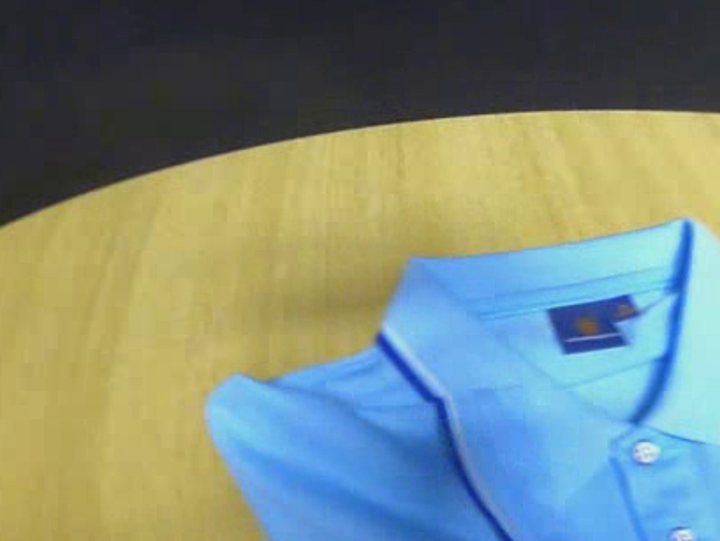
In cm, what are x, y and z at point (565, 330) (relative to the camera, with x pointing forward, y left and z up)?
(22.3, -8.6, -2.8)

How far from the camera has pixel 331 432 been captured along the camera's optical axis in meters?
0.204

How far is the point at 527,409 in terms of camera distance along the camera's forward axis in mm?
197

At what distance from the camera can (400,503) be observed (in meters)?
0.181

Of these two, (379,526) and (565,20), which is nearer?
(379,526)

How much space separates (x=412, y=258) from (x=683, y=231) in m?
0.133

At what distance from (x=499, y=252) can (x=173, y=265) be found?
18.1cm

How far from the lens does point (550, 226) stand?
0.278 metres

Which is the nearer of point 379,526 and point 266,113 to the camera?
point 379,526

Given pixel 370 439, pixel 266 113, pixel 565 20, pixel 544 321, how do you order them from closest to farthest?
pixel 370 439, pixel 544 321, pixel 565 20, pixel 266 113

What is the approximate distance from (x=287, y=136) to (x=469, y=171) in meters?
0.124

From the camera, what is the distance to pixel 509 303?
238 mm

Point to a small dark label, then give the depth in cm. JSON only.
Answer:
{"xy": [588, 323], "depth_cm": 22.3}

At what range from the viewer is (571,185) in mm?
298

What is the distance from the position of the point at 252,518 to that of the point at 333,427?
0.053 meters

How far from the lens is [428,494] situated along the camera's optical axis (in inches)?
7.12

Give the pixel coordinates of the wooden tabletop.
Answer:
(88, 520)

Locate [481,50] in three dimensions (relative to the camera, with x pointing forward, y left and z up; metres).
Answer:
(0.295, -0.053, 0.141)

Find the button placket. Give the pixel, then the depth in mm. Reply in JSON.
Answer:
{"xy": [653, 501], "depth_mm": 161}

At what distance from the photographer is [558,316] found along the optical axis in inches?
9.02
